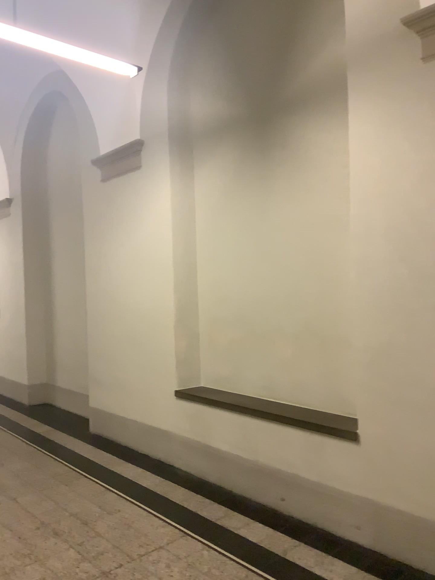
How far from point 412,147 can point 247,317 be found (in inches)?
74.4

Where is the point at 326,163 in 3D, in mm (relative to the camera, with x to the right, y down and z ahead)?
(772, -849, 3381)

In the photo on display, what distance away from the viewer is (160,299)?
14.4 ft

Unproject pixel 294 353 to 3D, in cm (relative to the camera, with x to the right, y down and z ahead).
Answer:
(59, 53, 364)

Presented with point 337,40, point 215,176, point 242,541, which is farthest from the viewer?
point 215,176

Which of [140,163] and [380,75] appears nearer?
[380,75]

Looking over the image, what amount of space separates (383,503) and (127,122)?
401cm

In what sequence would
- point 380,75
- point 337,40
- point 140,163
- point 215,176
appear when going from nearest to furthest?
point 380,75 → point 337,40 → point 215,176 → point 140,163

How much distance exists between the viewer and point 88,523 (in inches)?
128

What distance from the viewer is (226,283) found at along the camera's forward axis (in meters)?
4.18

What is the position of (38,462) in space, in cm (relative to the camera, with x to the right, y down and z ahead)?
(-164, 165, 443)

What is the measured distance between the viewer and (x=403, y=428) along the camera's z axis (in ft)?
8.94

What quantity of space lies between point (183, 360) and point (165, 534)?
1.64 metres

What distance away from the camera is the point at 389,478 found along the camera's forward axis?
9.18ft

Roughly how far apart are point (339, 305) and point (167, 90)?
253 centimetres

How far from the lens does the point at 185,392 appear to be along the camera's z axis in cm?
422

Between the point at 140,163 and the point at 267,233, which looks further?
the point at 140,163

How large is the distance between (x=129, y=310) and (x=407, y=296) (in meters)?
2.94

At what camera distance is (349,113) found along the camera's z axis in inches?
117

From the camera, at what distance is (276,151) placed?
12.2 feet

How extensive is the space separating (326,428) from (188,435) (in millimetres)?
1514

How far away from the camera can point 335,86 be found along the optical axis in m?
3.31

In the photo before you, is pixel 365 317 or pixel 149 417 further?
pixel 149 417
